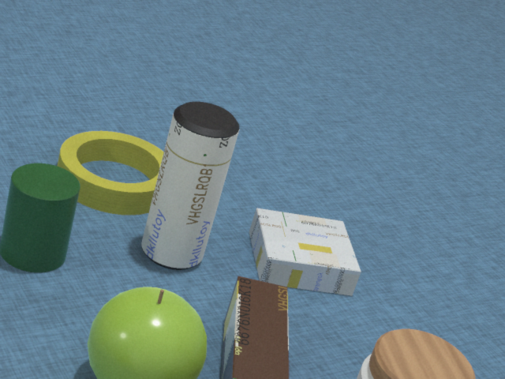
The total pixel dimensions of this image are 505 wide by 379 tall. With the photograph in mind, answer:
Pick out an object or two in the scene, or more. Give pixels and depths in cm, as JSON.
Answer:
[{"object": "box", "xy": [304, 252], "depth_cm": 88.6}, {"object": "can", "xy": [189, 185], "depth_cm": 81.8}]

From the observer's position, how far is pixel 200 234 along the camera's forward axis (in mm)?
849

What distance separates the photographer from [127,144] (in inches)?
38.52

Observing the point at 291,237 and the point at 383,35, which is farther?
the point at 383,35

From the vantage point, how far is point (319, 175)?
1.071 m

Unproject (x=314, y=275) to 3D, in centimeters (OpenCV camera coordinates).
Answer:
(5.2, 7.3, 88.0)

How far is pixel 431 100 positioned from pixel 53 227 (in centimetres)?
66.2

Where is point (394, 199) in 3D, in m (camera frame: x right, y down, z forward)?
(0.145, 0.010, 1.068)

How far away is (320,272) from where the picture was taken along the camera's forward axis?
87.9cm

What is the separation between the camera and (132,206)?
0.912m

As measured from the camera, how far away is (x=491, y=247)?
3.395ft

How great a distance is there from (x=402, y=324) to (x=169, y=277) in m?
0.201

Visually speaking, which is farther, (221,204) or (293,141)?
(293,141)

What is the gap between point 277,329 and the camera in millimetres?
758

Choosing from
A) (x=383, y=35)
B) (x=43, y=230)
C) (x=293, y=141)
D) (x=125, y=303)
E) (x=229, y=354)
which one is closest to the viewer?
(x=125, y=303)

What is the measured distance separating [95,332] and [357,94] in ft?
2.172

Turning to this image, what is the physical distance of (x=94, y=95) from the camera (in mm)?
1095

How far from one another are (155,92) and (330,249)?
33.2 centimetres
